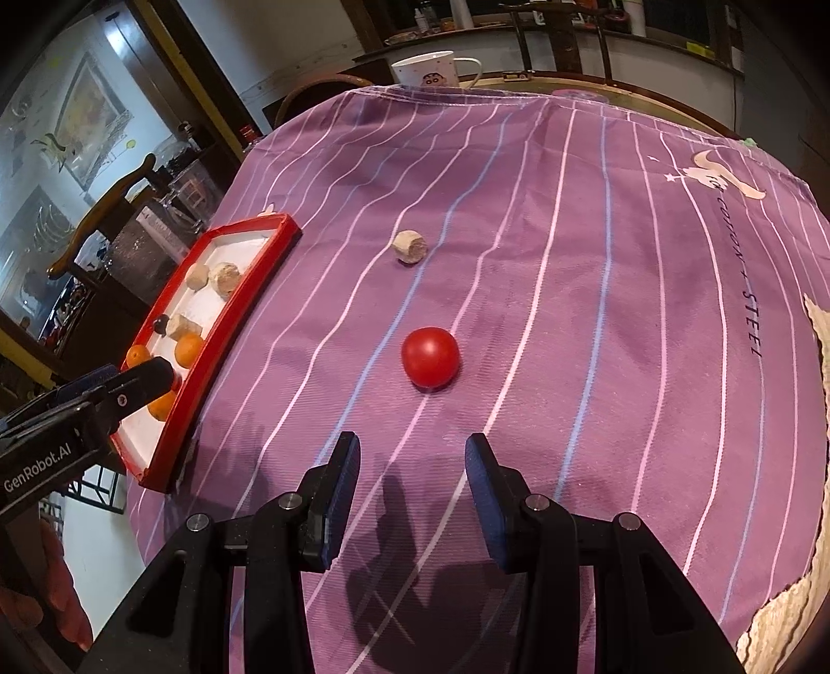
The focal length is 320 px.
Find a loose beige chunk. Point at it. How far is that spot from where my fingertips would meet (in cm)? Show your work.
Where the fingertips would meet: pixel (412, 446), depth ≈ 12.9 cm
Loose beige chunk: pixel (410, 247), depth ≈ 21.7 cm
Forward = object depth - fingertip depth = 21.7 - 12.9 = 8.8 cm
Right of the fingertips ≈ -0.1 cm
Down from the fingertips ≈ -11.5 cm
Distance = sqrt(forward^2 + right^2 + down^2) = sqrt(8.8^2 + (-0.1)^2 + (-11.5)^2) = 14.5 cm
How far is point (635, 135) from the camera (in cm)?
24.3
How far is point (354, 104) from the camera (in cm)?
39.1
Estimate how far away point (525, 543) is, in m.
0.065
